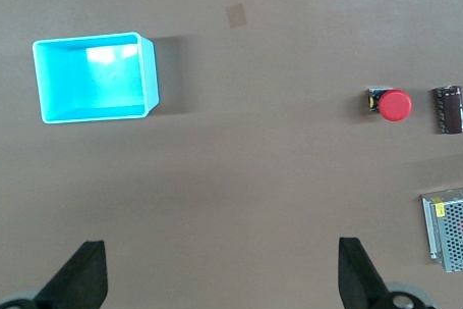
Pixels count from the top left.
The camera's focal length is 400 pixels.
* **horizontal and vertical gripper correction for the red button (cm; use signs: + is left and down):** -18.3, -2.8
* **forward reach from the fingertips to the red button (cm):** 31.1
